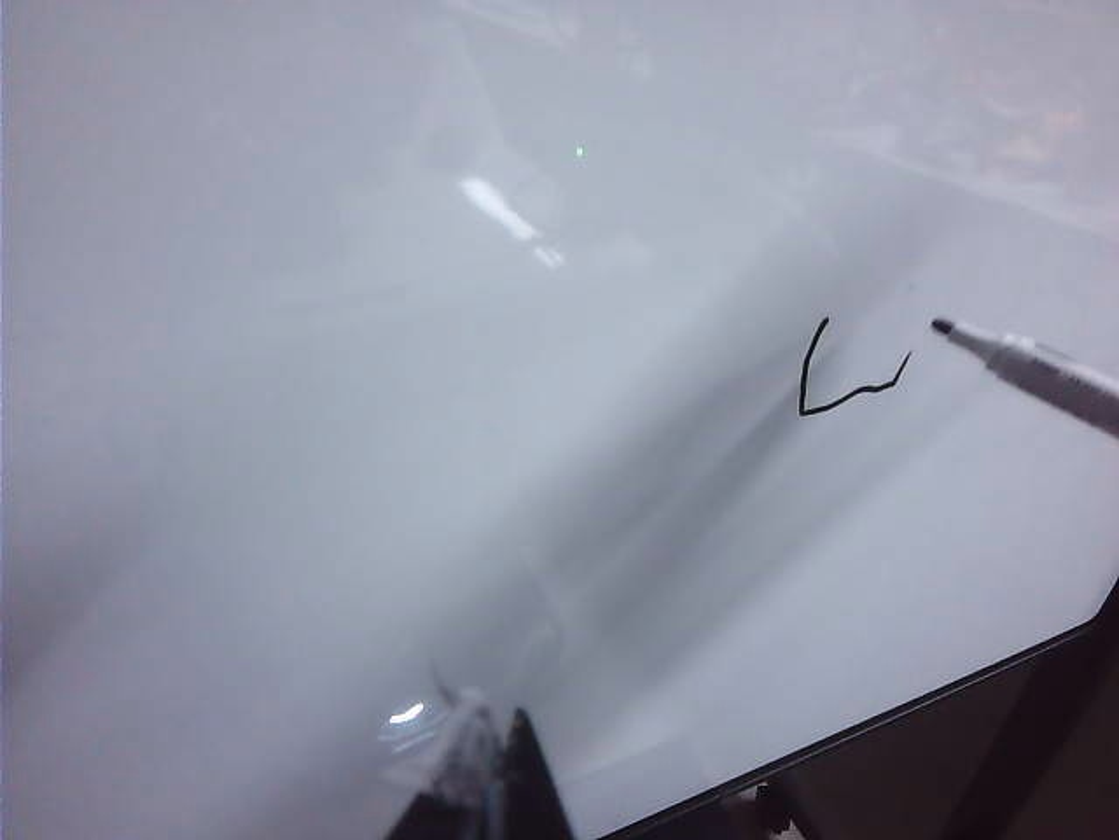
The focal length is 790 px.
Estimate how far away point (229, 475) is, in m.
0.225
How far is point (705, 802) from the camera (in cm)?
45.2
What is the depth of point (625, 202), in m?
0.228
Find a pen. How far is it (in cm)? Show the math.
Pixel: (1032, 366)
Opposite edges: (1021, 387), (1042, 345)
Apparent size = √((1042 - 1021)² + (387 - 345)²) = 47 px
Real size ≈ 1.4 cm
Depth = focal length × real size / apparent size = 790 × 1.4 / 47 = 23.5 cm
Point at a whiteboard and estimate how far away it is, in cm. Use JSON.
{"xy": [413, 310], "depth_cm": 22.1}
